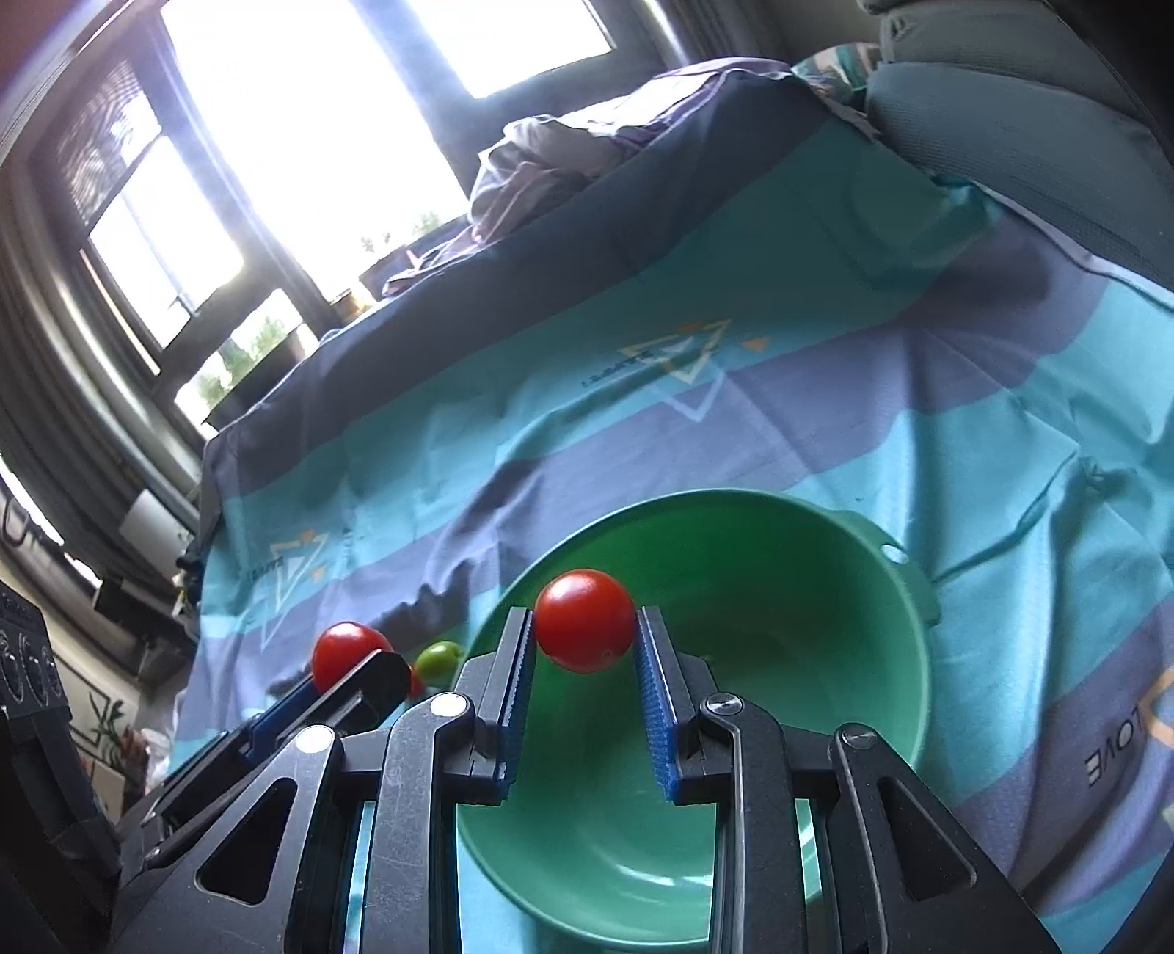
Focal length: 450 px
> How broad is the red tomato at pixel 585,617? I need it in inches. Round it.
Around 1 inch
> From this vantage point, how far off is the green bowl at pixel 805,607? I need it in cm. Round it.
Around 21 centimetres
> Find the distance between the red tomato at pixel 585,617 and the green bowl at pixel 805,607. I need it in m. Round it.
Around 0.15 metres
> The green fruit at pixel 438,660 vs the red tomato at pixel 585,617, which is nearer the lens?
The red tomato
